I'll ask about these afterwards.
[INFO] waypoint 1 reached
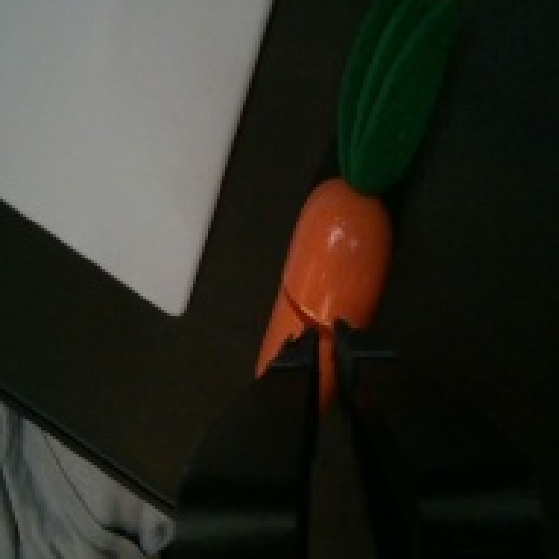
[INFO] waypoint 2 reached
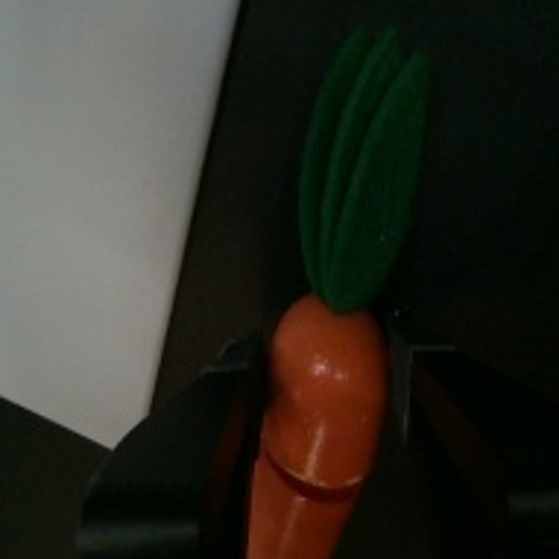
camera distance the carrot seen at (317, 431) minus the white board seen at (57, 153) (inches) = -0.8
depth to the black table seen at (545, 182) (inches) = 4.8
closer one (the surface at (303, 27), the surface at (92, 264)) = surface at (303, 27)
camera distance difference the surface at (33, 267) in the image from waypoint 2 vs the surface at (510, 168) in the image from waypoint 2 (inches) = 1.5
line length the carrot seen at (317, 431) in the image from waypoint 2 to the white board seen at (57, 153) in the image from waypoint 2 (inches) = 4.0
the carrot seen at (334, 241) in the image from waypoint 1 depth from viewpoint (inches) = 6.2
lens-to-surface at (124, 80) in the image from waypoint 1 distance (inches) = 7.6
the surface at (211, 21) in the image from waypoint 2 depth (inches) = 4.9
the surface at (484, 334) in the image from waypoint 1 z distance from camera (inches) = 6.9
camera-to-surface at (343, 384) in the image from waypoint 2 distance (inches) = 4.8
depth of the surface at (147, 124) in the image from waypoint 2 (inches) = 5.4
